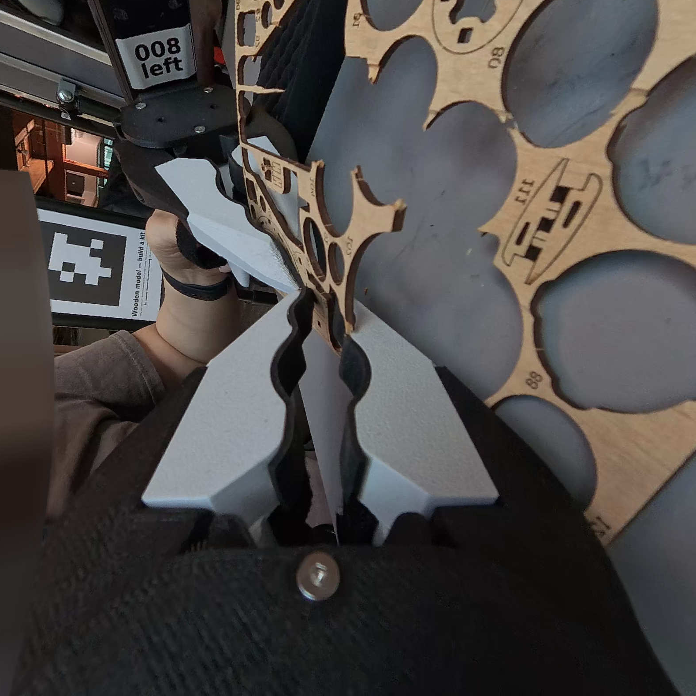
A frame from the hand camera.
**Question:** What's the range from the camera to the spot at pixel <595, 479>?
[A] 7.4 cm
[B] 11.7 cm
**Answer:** [A]

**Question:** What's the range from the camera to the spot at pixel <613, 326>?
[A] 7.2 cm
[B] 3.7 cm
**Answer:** [A]

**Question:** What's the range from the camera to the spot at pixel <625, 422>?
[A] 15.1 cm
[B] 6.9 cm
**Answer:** [B]

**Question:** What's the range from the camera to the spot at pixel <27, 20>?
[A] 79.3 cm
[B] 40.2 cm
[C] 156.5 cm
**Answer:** [B]

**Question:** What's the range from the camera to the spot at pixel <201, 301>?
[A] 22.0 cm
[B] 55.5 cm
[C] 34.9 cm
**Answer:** [C]

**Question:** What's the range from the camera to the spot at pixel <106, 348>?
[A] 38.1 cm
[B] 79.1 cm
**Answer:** [A]

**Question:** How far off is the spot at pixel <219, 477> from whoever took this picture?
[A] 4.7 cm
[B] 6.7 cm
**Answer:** [B]

